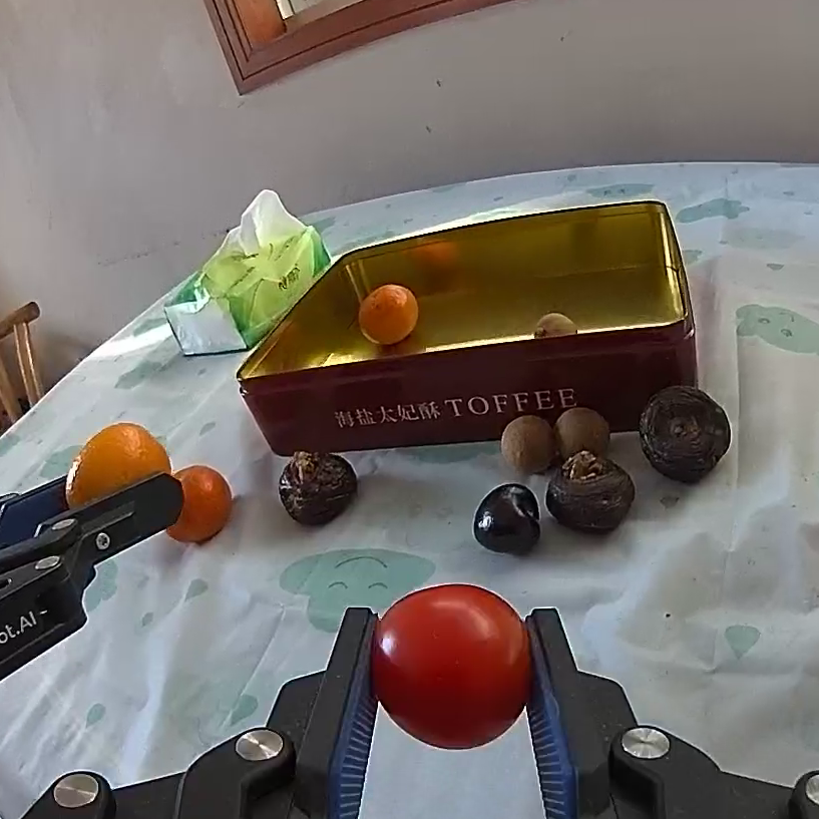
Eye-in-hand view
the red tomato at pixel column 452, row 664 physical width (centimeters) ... 3
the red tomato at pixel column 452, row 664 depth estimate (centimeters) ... 10
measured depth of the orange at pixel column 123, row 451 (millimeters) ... 189
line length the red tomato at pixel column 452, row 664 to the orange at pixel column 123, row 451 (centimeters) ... 15
